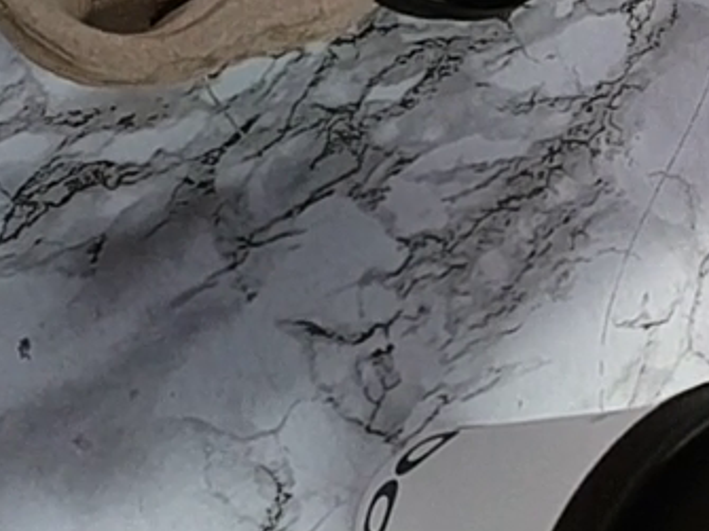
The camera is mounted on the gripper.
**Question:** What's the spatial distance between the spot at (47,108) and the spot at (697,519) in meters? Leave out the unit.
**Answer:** 0.181

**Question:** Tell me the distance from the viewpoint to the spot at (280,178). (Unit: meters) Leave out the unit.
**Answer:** 0.202

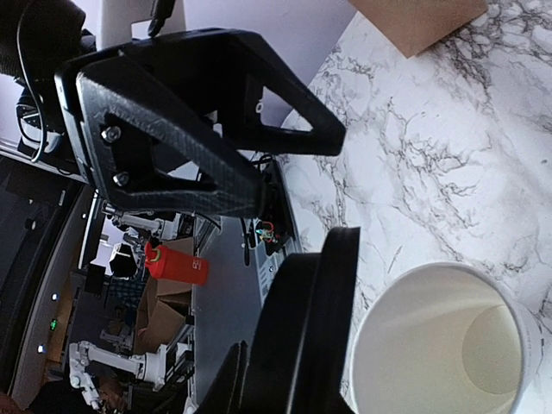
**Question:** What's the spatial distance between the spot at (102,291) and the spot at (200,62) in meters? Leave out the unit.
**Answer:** 3.500

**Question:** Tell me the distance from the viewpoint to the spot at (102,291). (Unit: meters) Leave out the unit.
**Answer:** 2.910

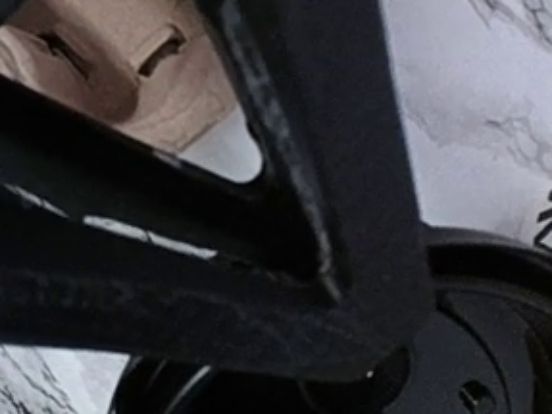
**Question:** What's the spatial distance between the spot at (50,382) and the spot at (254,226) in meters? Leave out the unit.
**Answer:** 0.148

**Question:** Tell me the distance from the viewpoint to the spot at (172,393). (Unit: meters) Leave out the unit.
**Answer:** 0.102

